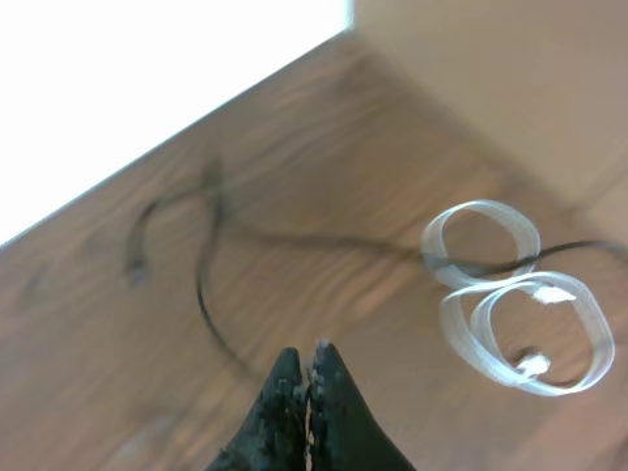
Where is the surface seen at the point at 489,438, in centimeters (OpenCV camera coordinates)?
(16.3, 18.8, 39.7)

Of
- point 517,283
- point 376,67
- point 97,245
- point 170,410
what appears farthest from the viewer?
point 376,67

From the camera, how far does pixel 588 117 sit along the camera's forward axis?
0.396m

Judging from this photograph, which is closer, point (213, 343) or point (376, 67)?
point (213, 343)

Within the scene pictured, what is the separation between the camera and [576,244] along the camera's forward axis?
47.5 centimetres

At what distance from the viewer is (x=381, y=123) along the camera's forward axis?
22.18 inches

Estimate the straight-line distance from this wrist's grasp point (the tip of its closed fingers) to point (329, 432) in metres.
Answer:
0.035

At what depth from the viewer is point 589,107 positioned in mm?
390

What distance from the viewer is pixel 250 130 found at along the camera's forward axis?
22.55 inches

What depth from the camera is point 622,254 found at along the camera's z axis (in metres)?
0.460

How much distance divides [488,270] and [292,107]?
32.8 centimetres

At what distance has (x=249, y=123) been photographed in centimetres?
57.8

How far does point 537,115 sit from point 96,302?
0.519 meters

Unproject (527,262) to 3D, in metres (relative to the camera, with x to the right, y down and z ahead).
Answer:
(0.233, 0.029, 0.469)

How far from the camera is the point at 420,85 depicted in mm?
554

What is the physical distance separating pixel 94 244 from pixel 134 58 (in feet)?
0.737

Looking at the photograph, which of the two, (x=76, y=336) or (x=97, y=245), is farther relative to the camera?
(x=97, y=245)

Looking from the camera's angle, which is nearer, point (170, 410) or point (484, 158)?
point (170, 410)

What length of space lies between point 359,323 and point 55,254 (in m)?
0.376

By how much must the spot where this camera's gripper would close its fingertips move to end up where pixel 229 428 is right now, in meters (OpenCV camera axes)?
(-0.079, 0.154, 0.317)

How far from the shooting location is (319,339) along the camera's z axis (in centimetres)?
44.5

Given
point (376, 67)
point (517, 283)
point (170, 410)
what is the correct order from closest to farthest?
point (170, 410) < point (517, 283) < point (376, 67)

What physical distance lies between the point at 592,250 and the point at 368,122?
0.300 meters

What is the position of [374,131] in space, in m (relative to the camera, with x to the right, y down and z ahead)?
(0.079, -0.136, 0.559)

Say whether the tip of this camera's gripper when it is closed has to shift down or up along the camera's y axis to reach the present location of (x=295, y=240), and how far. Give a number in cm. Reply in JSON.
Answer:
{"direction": "up", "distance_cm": 2.9}

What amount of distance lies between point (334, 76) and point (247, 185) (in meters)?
0.211

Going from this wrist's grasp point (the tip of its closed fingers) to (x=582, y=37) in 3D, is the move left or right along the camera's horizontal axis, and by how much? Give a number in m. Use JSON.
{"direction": "right", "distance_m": 0.226}
